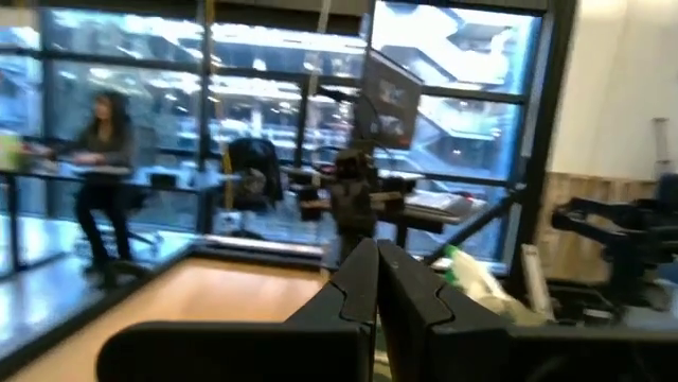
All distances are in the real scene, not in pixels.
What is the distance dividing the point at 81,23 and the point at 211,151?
1721 mm

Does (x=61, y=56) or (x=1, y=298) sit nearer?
(x=1, y=298)

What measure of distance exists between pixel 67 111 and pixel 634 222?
14.475 feet

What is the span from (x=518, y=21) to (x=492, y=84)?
2.036 ft

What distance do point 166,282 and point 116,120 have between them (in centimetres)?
276.4

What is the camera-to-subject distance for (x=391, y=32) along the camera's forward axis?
3343 mm

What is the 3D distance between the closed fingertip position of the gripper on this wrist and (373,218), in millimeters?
471

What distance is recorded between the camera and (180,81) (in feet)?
11.049

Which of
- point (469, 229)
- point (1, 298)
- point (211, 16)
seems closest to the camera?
point (469, 229)

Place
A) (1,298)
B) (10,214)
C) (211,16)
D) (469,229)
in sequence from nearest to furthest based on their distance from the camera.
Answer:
(469,229) → (1,298) → (10,214) → (211,16)

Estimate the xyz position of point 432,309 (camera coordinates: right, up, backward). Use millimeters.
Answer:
(17, -21, -63)

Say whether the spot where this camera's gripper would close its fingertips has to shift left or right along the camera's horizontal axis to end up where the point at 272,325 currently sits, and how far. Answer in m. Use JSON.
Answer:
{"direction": "left", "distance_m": 0.017}

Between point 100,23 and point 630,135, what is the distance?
5.016 meters

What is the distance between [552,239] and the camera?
125.34 inches

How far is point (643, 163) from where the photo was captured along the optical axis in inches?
118.42

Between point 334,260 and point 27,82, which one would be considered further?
point 27,82

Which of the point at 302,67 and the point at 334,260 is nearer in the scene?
the point at 334,260

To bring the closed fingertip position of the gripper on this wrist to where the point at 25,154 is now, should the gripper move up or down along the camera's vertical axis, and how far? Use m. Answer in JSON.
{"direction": "up", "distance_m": 0.260}

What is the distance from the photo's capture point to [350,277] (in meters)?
0.077

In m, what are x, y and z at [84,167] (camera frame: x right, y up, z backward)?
(-1.603, 0.169, -2.108)

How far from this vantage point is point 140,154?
3.017 metres

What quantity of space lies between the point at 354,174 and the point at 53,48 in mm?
4188

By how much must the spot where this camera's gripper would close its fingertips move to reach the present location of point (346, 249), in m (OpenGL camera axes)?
(0.000, -0.103, -0.648)

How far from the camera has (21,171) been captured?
1993 mm

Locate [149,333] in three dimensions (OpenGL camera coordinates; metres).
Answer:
(-0.020, -0.014, -0.035)

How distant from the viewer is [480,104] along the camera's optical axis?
3.372 m

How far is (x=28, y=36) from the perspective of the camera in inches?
129.06
